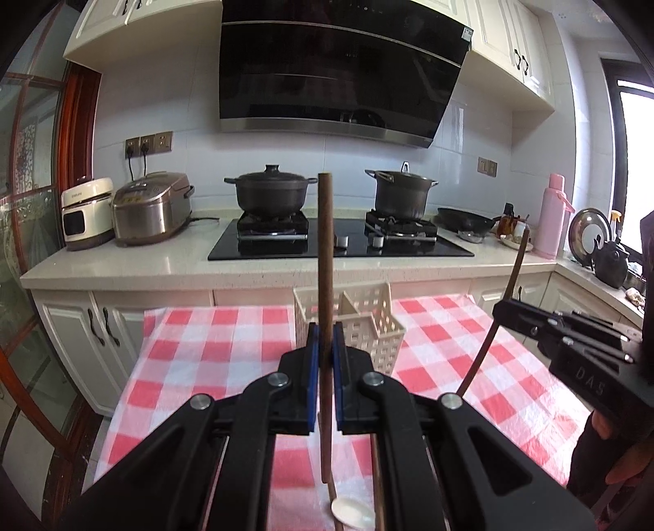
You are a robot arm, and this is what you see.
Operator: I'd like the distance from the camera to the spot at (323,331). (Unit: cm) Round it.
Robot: roughly 11 cm
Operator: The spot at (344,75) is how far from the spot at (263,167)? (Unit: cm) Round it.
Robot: roughly 51 cm
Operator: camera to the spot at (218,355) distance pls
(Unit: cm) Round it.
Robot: roughly 41 cm
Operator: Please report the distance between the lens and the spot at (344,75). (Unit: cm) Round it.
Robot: roughly 71 cm
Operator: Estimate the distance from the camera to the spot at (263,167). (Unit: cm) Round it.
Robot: roughly 99 cm
